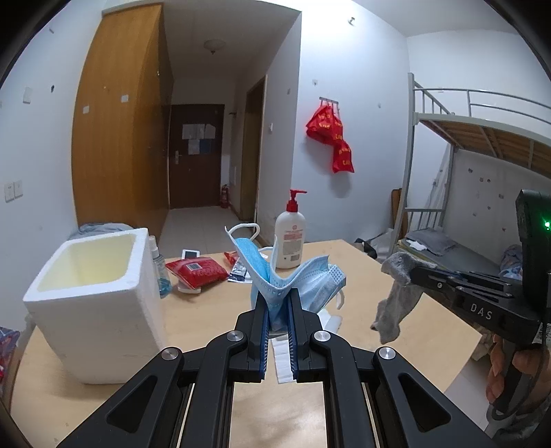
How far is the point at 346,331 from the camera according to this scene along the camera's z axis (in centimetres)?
34.2

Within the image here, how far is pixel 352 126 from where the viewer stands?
67.09 inches

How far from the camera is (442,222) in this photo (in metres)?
1.83

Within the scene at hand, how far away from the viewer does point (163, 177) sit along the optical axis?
295.4cm

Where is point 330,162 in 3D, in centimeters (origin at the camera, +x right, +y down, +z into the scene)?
(47.6, -69.3, 175.7)

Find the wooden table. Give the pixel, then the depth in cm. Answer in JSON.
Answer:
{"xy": [360, 284], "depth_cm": 49.0}

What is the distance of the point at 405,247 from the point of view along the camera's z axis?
1461mm

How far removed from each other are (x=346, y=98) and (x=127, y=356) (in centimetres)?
217.3

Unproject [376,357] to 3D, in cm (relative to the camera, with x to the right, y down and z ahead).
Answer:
(3.8, 4.4, 6.5)

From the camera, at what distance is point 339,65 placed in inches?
55.28

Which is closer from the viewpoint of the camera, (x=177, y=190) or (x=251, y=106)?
(x=251, y=106)

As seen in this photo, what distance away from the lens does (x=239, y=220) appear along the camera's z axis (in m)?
3.34

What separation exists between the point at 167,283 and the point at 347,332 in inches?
14.65

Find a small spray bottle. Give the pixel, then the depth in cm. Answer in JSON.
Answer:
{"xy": [159, 269], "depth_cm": 37.9}

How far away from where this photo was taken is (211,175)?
385.2 centimetres

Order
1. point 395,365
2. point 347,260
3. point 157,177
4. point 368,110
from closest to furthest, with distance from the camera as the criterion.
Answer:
point 395,365, point 347,260, point 368,110, point 157,177

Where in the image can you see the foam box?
(92, 296)

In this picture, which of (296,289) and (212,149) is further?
(212,149)

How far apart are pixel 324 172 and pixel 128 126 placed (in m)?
1.67

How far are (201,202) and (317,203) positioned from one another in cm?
282.2
